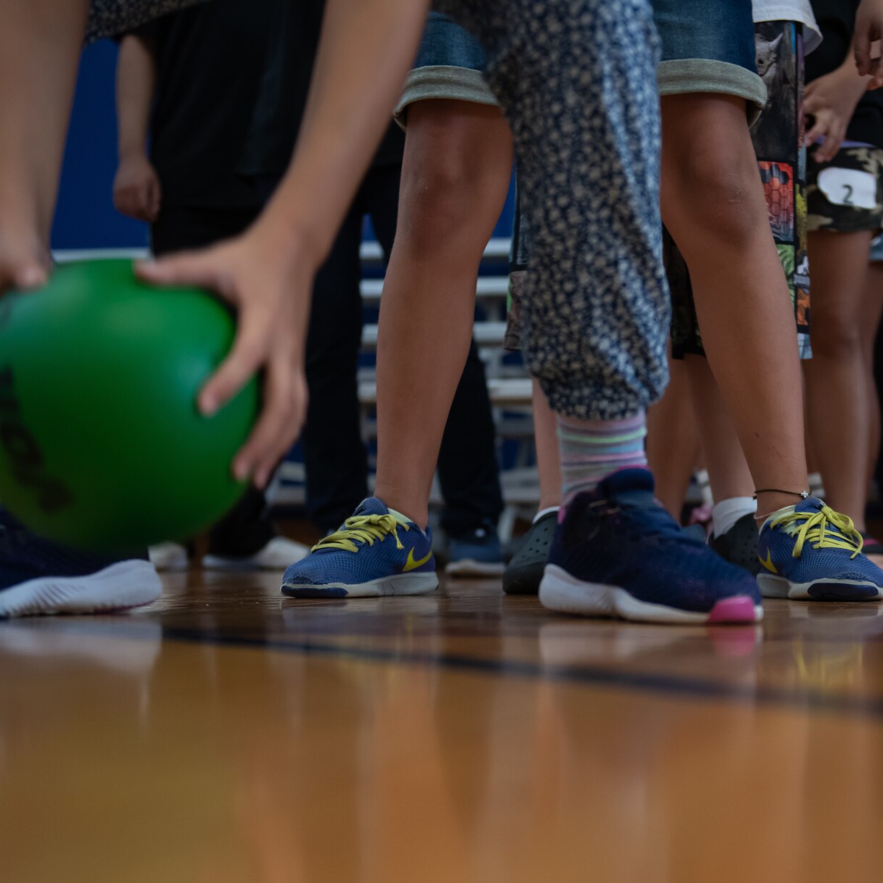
What's the z-distance of the spot at (18, 475) from the camera in cm?
=> 101
What's the z-distance of the pastel striped sock located at (597, 449) from the camera in cm?
=> 134
What's the z-distance of the yellow shoelace located at (362, 531) from the camera in cm?
=> 164
